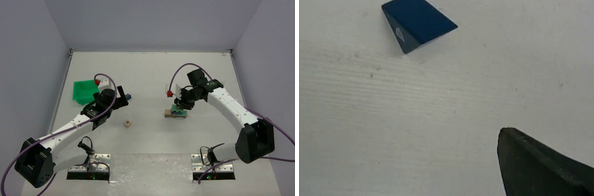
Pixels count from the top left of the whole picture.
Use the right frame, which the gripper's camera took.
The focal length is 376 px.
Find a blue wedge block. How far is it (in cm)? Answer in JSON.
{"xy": [418, 22], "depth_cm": 25.7}
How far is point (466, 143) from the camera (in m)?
0.289
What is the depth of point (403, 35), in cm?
26.3
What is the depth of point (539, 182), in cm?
10.6
